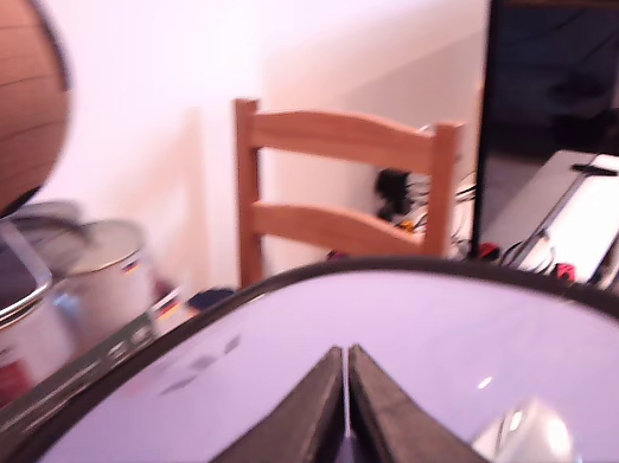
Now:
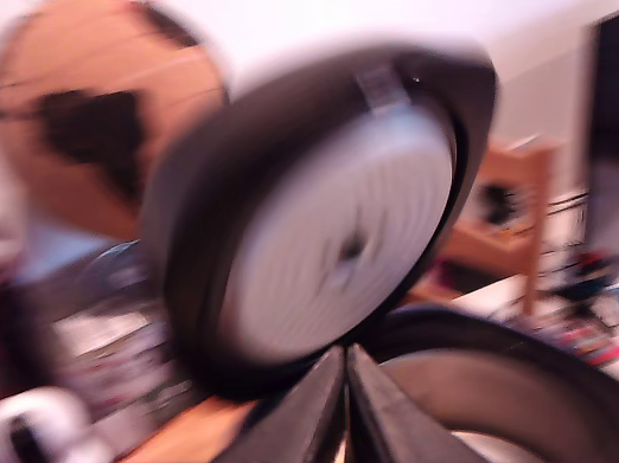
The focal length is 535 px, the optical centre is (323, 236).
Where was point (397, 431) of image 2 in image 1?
on the gripper
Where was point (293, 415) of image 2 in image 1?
on the gripper
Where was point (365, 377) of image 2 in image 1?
on the gripper
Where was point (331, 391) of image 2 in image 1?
on the gripper
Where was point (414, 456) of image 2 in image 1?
on the gripper
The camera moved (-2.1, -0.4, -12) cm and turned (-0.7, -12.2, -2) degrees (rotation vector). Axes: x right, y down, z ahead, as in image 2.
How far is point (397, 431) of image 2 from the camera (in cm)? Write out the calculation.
Match in image 1: it moves with the camera, so can't triangulate
Estimated depth ≈ 8.8 cm
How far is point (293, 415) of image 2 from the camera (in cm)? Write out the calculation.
Match in image 1: it moves with the camera, so can't triangulate
Estimated depth ≈ 9.6 cm
